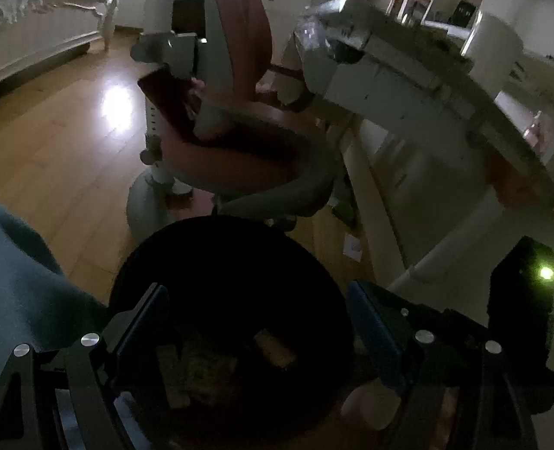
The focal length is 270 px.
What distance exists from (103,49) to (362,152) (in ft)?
8.194

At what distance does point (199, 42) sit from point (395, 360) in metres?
0.510

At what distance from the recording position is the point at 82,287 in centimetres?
58.6

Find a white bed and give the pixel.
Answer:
(4,39)

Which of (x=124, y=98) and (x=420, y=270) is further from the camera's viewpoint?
(x=124, y=98)

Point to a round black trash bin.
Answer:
[220, 263]

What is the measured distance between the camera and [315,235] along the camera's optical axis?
1.105 meters

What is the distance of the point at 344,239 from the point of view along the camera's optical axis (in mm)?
1149

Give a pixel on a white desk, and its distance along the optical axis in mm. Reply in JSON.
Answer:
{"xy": [415, 73], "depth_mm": 225}

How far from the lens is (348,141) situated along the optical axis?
127.1 centimetres

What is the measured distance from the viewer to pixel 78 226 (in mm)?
695

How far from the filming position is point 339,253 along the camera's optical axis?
107.7 centimetres

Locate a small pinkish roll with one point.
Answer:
(274, 350)

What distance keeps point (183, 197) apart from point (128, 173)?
1.174ft

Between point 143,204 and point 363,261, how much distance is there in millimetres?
880

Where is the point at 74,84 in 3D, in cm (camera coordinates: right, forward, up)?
(-132.3, 119.7, 93.0)

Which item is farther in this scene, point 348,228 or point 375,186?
point 348,228

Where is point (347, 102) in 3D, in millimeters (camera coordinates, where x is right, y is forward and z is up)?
(97, 324, 164)

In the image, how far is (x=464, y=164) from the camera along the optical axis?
33.5 cm

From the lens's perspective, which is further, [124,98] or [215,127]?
[124,98]

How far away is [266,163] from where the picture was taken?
49.9cm
